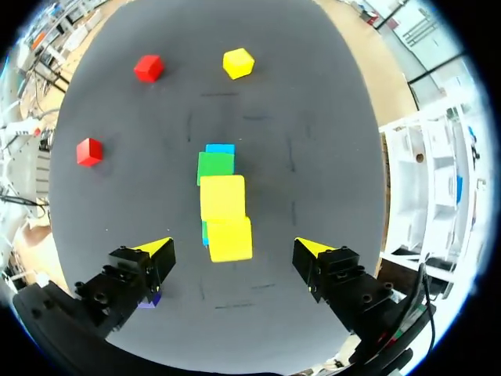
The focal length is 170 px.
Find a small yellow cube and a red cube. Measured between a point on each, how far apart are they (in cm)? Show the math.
Small yellow cube: at (221, 192), depth ≈ 10.9 cm
Red cube: at (149, 68), depth ≈ 16.3 cm
Offset across the image ≈ 20.1 cm
Depth offset = 16.3 - 10.9 = 5.4 cm
Total distance = sqrt(offset across the image^2 + depth offset^2) = sqrt(20.1^2 + 5.4^2) = 20.8 cm
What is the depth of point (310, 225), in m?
0.208
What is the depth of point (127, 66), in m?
0.187
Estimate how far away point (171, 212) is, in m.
0.191
